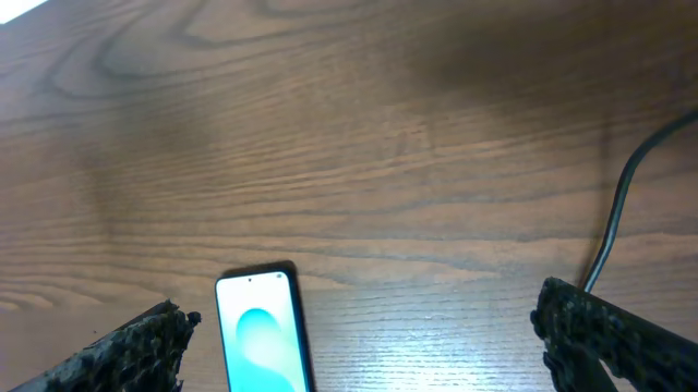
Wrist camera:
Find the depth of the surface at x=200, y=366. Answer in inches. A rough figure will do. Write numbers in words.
twelve inches

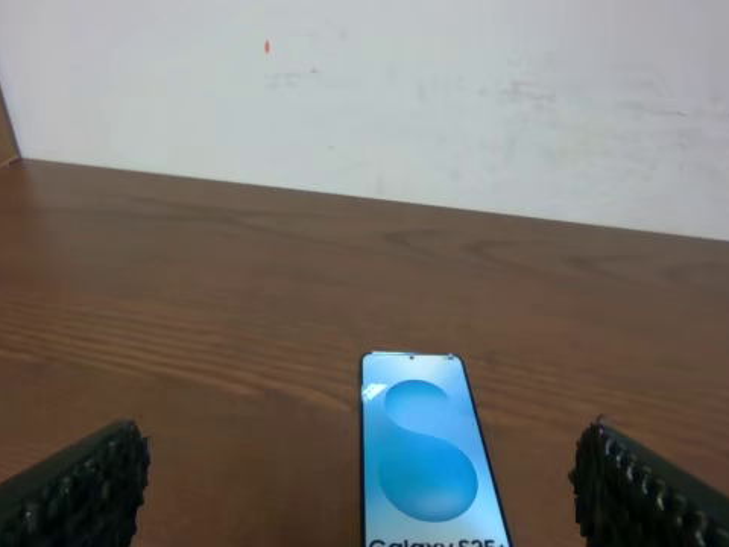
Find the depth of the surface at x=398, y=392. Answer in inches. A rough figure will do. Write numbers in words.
thirteen inches

